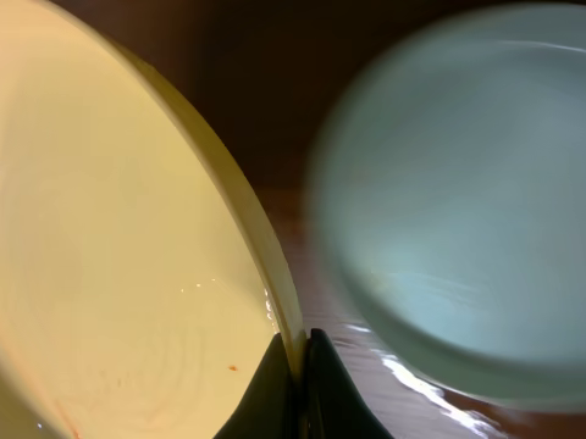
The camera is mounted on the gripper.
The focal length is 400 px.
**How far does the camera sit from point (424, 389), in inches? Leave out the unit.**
9.1

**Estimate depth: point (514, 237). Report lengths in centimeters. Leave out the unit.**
19.1

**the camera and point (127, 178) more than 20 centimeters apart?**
No

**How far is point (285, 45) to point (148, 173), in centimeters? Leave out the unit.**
15.1

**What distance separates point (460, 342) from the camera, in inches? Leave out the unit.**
8.3

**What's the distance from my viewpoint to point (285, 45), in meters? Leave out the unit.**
0.231

